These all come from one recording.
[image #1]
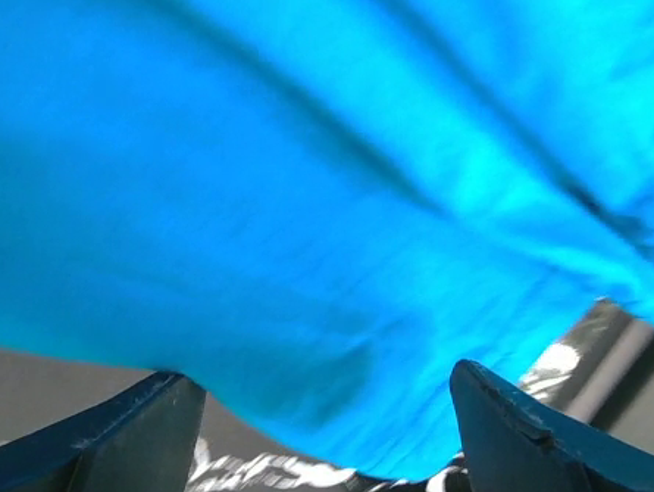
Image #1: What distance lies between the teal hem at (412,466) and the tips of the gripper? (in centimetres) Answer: 6.6
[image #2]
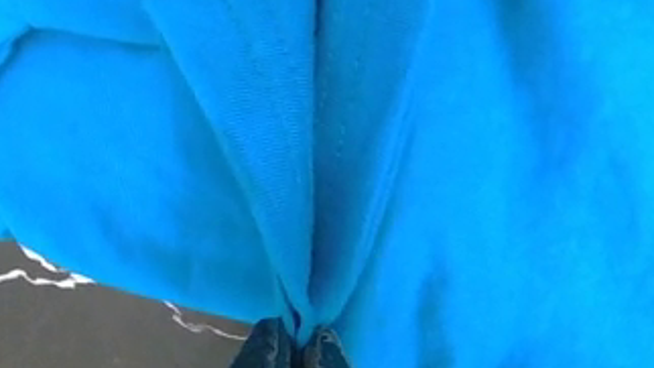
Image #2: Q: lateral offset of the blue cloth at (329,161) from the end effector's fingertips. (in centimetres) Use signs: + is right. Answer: 0.5
